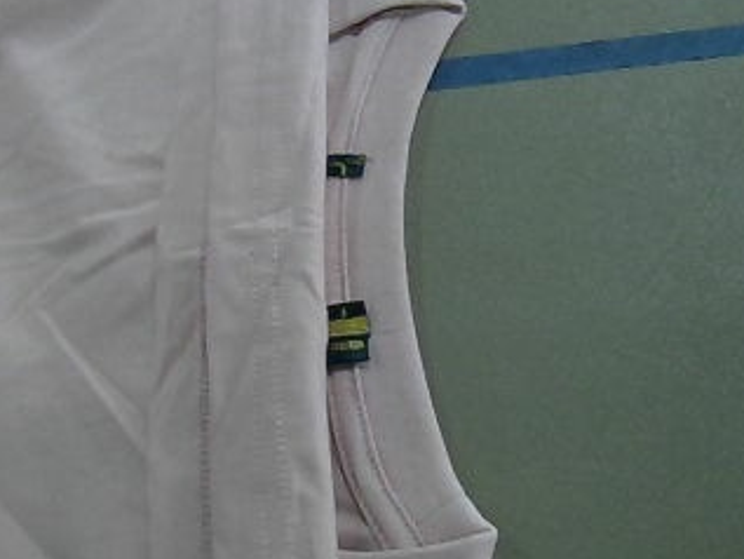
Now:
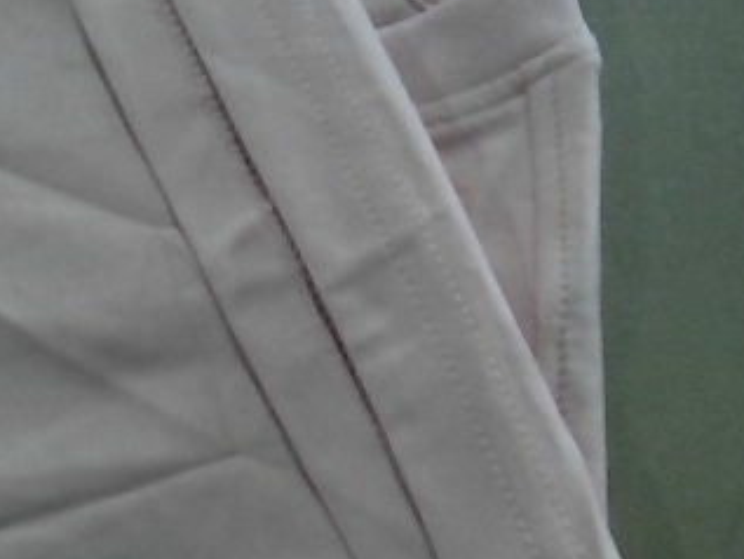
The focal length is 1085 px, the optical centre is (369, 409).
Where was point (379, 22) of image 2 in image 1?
[345, 546]
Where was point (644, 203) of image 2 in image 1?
out of view
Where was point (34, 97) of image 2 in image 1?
[100, 524]
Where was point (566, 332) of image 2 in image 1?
out of view
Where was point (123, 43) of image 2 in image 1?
[169, 506]
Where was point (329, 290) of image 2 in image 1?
out of view
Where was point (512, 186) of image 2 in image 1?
out of view
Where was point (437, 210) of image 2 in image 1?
out of view
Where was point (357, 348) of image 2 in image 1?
out of view
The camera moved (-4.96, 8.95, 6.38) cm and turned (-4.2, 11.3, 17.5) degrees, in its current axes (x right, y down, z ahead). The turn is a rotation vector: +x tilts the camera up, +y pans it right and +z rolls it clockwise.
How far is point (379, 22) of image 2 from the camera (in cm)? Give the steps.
Same point in image 1: (345, 546)
Lens distortion: small
Corrected for the turn = (345, 546) rotated by (4.2, -11.3, -17.5) degrees = (163, 502)
Shift in y = 502 - 22 = 480 px
Pixels from centre = 502 - 409 = 93 px
Depth = (focal length · move down - pixels from centre · move ahead) / shift = (1085 · 8.95 - 93 · 6.38) / 480 = (9710.75 - 593.34) / 480 = 9117.41 / 480 = 19.0 cm
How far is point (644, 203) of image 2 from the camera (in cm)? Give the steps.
Same point in image 1: out of view, so can't triangulate
Estimated depth ≈ 17.9 cm
